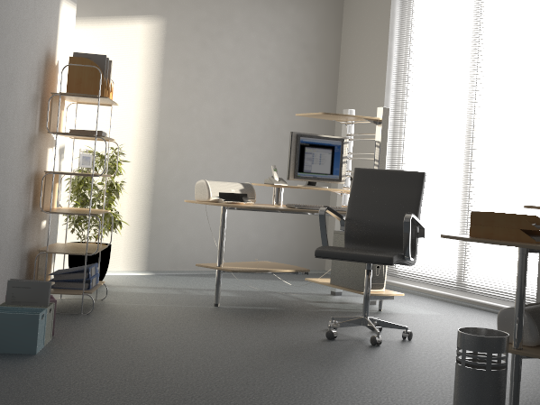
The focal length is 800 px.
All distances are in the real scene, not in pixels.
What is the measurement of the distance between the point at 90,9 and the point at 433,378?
4.56 metres

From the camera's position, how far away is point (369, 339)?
4.88 metres

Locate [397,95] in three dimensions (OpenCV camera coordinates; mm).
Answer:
(1223, -1032, 7591)

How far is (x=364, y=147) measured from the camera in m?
7.85

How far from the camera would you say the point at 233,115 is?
7.69 metres

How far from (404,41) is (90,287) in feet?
13.0

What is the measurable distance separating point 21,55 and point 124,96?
8.35ft

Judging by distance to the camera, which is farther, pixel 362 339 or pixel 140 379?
pixel 362 339

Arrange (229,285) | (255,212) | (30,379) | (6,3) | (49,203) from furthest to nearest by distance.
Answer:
(255,212) > (229,285) > (49,203) > (6,3) > (30,379)

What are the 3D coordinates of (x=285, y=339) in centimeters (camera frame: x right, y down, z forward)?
(9, 80, 474)

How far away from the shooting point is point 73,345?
4.29 metres

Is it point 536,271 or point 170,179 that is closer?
point 536,271

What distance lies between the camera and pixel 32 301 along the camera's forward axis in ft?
14.1

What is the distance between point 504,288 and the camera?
6.45 metres

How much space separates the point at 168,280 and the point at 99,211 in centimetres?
164

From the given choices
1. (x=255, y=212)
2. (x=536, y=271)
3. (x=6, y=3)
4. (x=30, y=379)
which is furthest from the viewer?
(x=255, y=212)

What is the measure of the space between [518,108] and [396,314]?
1.99 m

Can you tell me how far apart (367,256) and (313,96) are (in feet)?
12.4

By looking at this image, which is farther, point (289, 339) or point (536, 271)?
point (536, 271)

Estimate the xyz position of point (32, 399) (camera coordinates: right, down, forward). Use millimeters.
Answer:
(-926, 768, 3278)

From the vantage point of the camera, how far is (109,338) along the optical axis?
4.49 m

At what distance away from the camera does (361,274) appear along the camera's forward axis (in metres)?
6.01

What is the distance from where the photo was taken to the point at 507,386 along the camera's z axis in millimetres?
3887
